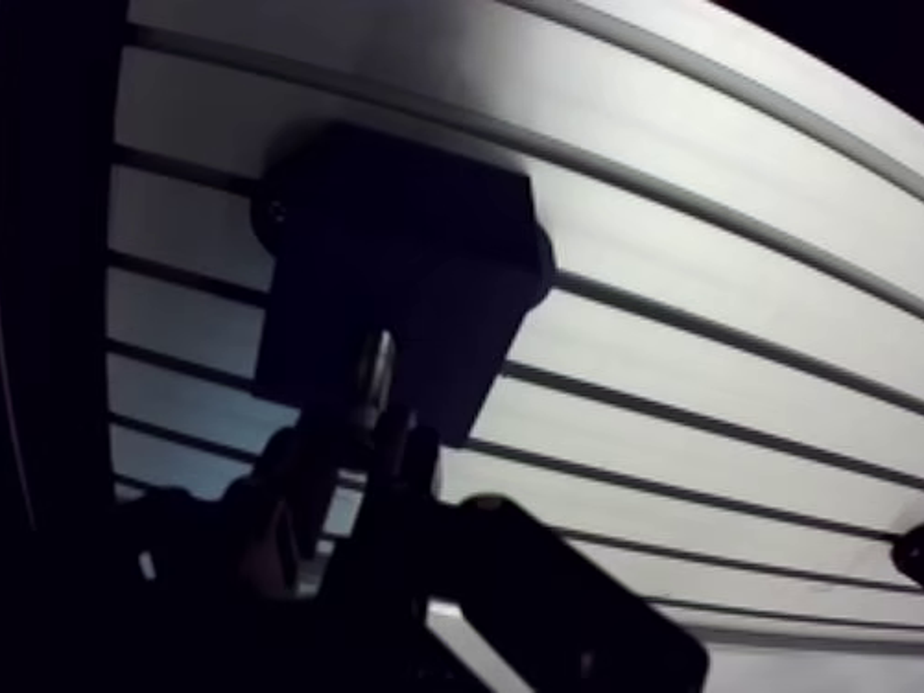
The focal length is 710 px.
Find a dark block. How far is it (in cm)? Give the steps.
Location: (395, 225)
Opposite edges: (271, 252), (521, 318)
Size in pixels = √((521 − 271)² + (318 − 252)²) = 259 px
True size ≈ 7.5 cm
Distance = focal length × true size ÷ size in pixels = 710 × 7.5 ÷ 259 = 20.6 cm
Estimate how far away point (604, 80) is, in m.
0.229
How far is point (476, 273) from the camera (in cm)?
19.9
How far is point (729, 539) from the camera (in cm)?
39.4
